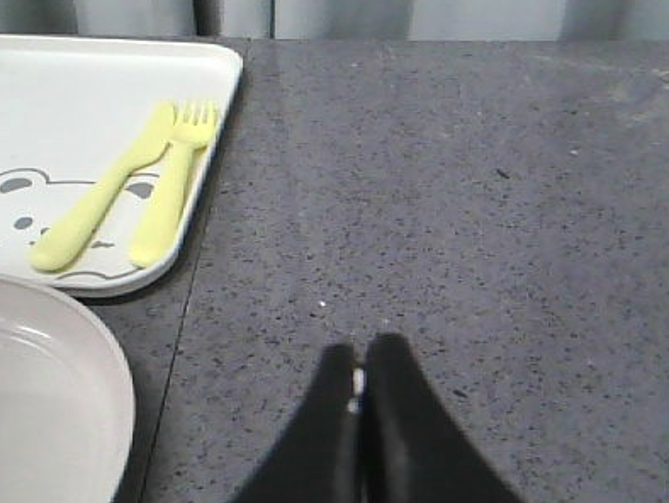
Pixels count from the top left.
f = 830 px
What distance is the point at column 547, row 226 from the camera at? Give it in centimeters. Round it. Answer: Approx. 45 cm.
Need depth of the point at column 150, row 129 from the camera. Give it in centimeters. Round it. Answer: Approx. 51 cm.
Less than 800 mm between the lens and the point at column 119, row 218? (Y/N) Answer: Y.
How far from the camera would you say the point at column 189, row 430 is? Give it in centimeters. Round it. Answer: Approx. 35 cm.
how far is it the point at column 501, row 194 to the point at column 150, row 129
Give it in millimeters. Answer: Approx. 217 mm.
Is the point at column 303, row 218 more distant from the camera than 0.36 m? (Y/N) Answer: Y.
